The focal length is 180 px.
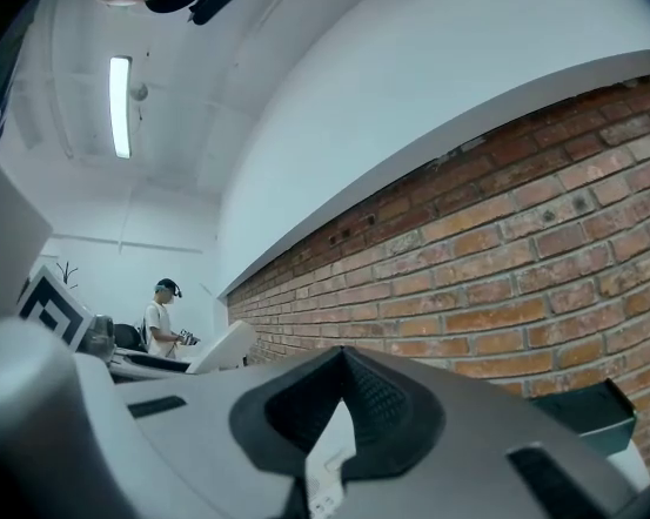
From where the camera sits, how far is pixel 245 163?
1669 mm

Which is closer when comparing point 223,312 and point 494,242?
point 494,242

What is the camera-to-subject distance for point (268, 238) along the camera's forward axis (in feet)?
2.875

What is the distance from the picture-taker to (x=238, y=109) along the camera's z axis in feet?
5.028

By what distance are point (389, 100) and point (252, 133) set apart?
6.668 ft

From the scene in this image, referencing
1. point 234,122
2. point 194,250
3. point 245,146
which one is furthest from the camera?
point 194,250

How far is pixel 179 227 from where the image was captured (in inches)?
92.78

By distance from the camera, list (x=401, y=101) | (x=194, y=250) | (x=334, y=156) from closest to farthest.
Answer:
1. (x=401, y=101)
2. (x=334, y=156)
3. (x=194, y=250)

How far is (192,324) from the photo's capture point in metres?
2.152

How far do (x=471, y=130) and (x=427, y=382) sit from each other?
0.492 meters

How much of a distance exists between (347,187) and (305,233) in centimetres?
32.0

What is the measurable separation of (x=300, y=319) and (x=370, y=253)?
0.514 metres

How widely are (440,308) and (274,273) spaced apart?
3.193 feet

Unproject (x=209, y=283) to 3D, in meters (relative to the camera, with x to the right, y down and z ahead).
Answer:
(-1.751, 0.361, 2.470)

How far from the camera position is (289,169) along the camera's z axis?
773 mm

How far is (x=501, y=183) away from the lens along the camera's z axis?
277mm

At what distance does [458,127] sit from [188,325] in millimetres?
3120

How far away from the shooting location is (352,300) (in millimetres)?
609

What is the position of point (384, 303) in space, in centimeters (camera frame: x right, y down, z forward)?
(17.8, 13.3, 50.3)

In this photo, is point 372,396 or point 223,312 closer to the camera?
point 372,396

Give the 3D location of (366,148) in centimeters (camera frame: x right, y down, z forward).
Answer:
(10.6, -30.1, 42.5)

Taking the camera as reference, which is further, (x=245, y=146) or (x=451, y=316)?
(x=245, y=146)

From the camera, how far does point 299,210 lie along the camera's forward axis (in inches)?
26.00
